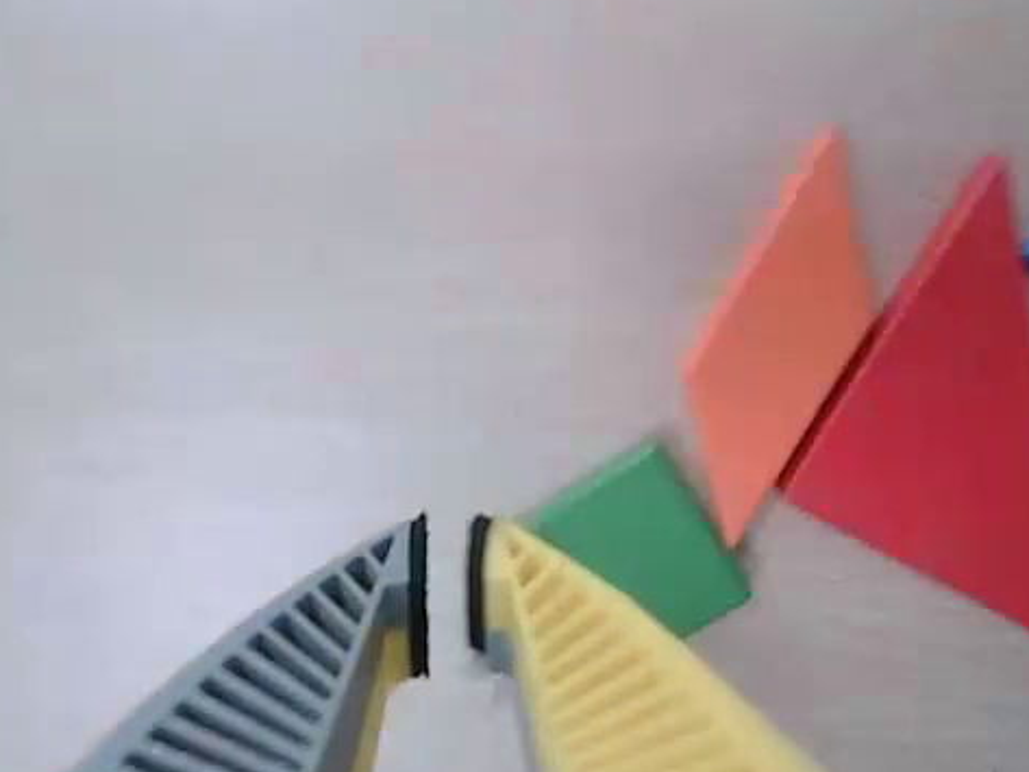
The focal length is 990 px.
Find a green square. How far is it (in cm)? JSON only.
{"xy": [642, 546], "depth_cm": 18.1}
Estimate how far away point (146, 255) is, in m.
0.184
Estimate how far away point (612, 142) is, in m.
0.172
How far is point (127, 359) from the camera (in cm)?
18.9
